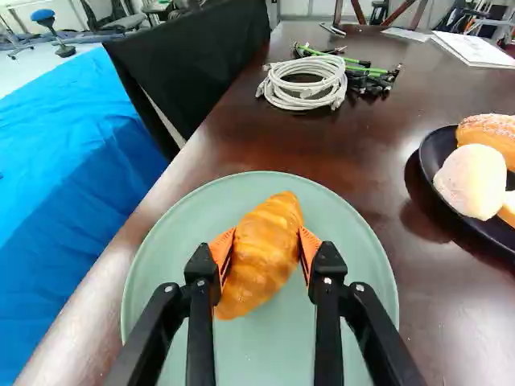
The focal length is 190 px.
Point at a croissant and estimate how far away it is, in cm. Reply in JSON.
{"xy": [263, 254], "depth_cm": 15.3}
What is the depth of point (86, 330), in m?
0.173
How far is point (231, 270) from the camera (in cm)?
15.7
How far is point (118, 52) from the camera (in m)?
0.324
